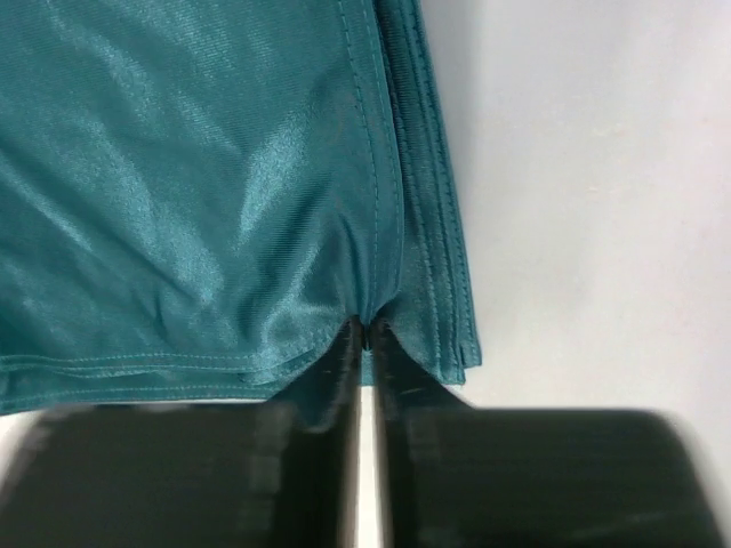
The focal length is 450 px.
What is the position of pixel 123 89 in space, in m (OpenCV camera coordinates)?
(-0.070, -0.053, 0.125)

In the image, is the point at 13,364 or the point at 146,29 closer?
the point at 146,29

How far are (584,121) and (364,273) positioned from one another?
74 mm

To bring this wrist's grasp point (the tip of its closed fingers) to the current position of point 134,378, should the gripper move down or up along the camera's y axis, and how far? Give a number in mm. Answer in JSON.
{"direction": "down", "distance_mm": 27}

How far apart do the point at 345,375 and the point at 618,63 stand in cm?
9.3

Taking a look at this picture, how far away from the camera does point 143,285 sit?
0.545 feet

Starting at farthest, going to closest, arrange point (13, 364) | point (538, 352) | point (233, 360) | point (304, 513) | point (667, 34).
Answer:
point (13, 364) > point (233, 360) > point (538, 352) > point (667, 34) > point (304, 513)

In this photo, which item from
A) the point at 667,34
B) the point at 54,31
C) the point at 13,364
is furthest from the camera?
the point at 13,364

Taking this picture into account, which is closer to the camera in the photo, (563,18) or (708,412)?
(563,18)

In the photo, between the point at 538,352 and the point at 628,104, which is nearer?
the point at 628,104

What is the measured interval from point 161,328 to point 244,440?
0.530 ft

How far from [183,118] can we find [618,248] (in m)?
0.13

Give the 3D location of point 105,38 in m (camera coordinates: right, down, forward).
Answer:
(-0.070, -0.063, 0.117)

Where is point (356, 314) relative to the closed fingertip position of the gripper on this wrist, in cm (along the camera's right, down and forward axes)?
(-0.3, -0.4, 0.3)

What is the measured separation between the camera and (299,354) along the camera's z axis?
0.17 meters

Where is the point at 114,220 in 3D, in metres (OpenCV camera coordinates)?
(-0.088, -0.019, 0.152)

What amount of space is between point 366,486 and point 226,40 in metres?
0.19

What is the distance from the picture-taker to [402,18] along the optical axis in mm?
102

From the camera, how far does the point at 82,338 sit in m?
0.19

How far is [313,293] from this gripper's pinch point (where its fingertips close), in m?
0.02

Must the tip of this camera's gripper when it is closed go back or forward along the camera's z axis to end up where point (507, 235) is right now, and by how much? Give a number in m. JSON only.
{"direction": "back", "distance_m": 0.021}

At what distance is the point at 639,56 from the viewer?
3.90 inches

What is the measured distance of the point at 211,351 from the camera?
0.578 feet

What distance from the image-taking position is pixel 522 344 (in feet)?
0.49

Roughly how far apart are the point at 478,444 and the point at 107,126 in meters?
0.14

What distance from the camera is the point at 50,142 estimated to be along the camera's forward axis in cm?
14.0

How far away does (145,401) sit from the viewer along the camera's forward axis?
0.20m
